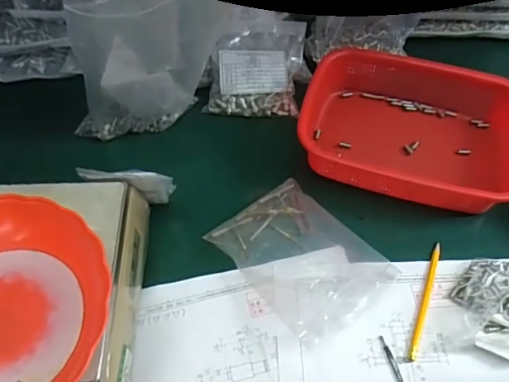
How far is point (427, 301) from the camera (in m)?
0.54
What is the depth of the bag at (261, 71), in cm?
71.0
